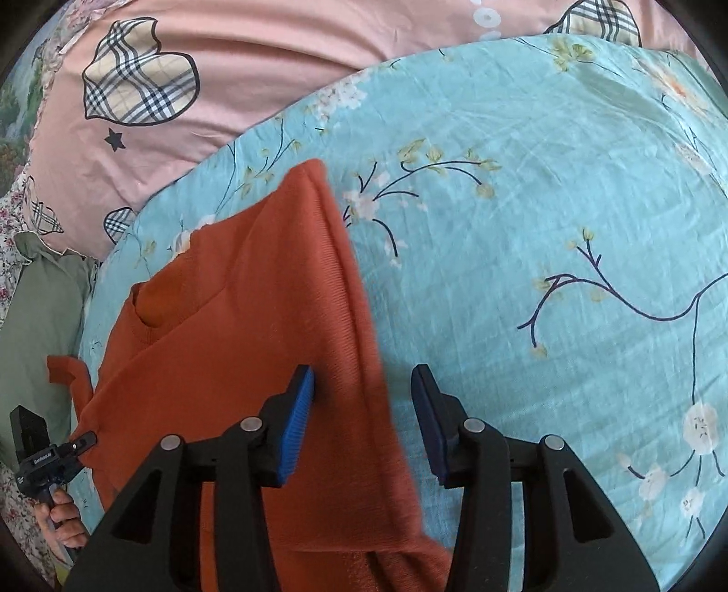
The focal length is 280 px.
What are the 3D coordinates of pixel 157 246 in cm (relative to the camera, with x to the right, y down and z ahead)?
(-28.4, -7.9, 31.4)

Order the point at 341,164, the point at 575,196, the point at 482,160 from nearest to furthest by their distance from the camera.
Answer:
1. the point at 575,196
2. the point at 482,160
3. the point at 341,164

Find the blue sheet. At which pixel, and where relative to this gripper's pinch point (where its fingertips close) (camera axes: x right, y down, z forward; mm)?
(546, 228), offset (88, -72, -19)

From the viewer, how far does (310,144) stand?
239 mm

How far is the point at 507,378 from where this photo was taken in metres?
0.100

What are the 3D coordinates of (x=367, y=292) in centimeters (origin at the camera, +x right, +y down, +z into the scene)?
(0.4, -0.6, 14.6)

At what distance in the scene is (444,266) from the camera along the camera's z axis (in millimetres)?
131

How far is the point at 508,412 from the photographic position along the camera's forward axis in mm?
95

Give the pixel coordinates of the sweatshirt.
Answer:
[273,292]

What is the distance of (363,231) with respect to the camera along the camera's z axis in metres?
0.162

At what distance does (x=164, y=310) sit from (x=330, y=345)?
0.739 feet

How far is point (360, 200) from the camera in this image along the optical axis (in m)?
0.170

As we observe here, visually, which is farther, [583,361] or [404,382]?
[404,382]

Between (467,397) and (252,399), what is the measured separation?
0.108 m

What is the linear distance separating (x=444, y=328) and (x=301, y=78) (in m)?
0.293

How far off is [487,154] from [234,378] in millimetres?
198

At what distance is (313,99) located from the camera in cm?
23.6

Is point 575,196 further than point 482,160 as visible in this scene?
No

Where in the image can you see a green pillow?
(41, 310)

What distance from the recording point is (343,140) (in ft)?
0.714
